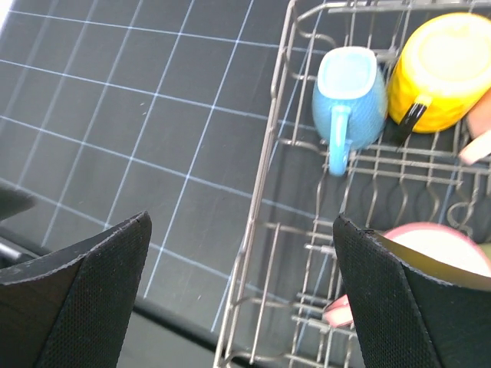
> With pixel x increasing to the right, is the yellow mug at (440, 77)'s x-coordinate minus the image centre's x negative or positive?
positive
> To push the pink mug at (439, 241) toward the blue mug at (350, 93), should I put my hand on the right or left side of the pink mug at (439, 241), as seen from the camera?
right
> If the photo is rotated 180 degrees, on which side of the blue mug at (350, 93) does the pink mug at (439, 241) appear, right or left?
left
> To drag a selection box from the center of the pink mug at (439, 241) to the center of the yellow mug at (440, 77) in top-origin pixel coordinates, would the y displacement be positive or negative?
negative
> After rotating the image 180 degrees, would the yellow mug at (440, 77) be shown lower than the pink mug at (439, 241)?
yes
